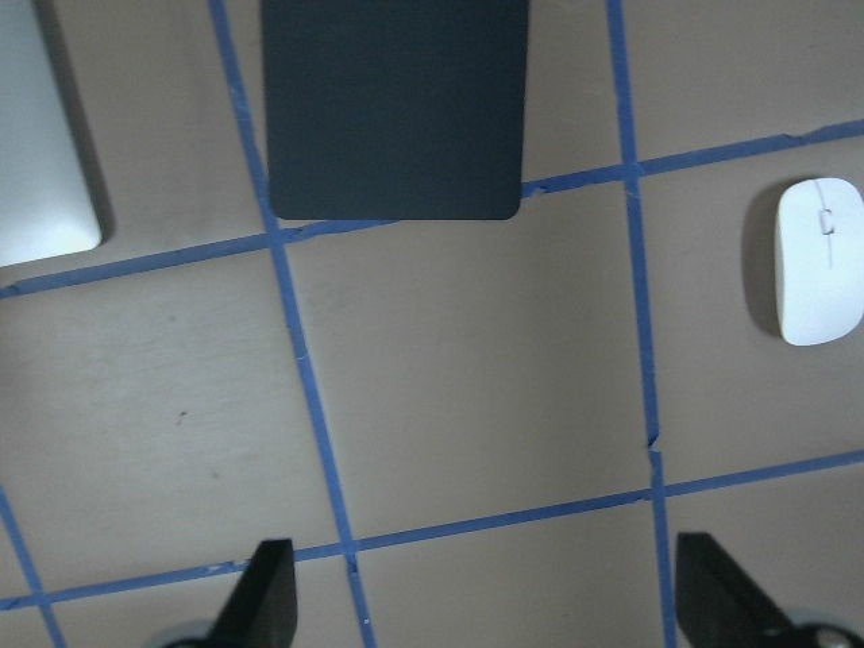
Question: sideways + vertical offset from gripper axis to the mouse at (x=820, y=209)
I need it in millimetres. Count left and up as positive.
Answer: (-231, 103)

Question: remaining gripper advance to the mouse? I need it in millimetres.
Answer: 250

